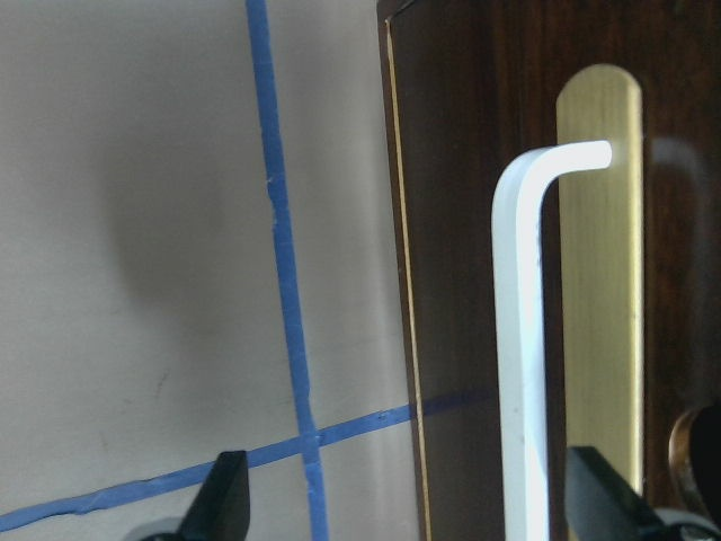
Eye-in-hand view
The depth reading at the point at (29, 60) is 9.0 inches.
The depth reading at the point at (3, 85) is 8.9 inches.
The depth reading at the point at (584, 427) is 6.5 inches.
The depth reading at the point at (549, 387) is 6.9 inches.
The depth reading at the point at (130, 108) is 9.6 inches.
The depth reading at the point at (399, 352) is 12.2 inches.
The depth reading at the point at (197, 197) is 10.2 inches.
